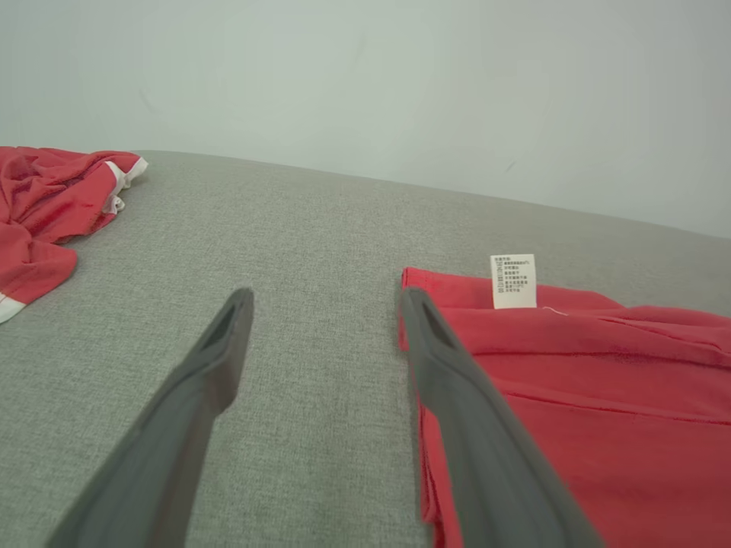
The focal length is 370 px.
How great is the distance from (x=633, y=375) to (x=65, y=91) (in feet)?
2.481

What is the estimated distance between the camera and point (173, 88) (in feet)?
1.697

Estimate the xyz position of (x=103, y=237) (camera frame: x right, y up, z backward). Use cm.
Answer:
(-19.3, 2.8, -24.8)

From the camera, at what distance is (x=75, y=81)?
50.0cm

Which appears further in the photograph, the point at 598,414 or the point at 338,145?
the point at 338,145

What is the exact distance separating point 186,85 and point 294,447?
556mm

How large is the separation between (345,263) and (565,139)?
496 millimetres

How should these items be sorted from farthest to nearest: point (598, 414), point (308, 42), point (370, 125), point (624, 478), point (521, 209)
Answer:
point (370, 125), point (308, 42), point (521, 209), point (598, 414), point (624, 478)

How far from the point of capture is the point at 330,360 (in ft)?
0.644

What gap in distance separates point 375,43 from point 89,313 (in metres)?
0.494

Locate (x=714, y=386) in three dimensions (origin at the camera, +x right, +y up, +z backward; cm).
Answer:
(20.2, -6.5, -22.2)

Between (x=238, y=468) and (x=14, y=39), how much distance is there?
700 mm

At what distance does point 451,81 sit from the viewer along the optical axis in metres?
0.541

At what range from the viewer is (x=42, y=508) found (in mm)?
121

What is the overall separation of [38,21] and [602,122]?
83.2 cm

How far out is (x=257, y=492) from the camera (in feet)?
0.471

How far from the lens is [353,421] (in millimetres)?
174

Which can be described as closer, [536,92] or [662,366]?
[662,366]

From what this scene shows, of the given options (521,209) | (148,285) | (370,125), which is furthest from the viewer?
(370,125)

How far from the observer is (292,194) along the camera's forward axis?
0.348m

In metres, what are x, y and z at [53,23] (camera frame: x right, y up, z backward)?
(-0.438, 0.358, -0.460)

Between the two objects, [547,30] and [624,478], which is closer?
[624,478]

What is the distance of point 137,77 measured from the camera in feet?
1.659
